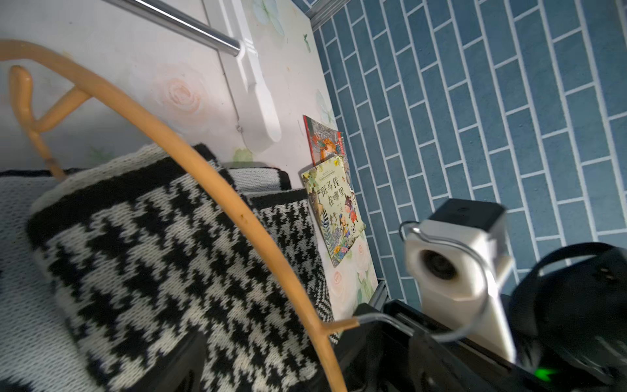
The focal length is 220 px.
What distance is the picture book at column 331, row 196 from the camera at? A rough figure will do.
I'd estimate 18 in.

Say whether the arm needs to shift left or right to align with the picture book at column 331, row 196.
Should be right.

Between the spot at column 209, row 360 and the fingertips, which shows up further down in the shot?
In the shot, the spot at column 209, row 360 appears further down.

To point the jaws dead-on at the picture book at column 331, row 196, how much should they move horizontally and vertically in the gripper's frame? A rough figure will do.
It's 2 in to the right and 4 in down.

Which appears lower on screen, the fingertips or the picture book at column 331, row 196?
In the image, the fingertips appear lower than the picture book at column 331, row 196.

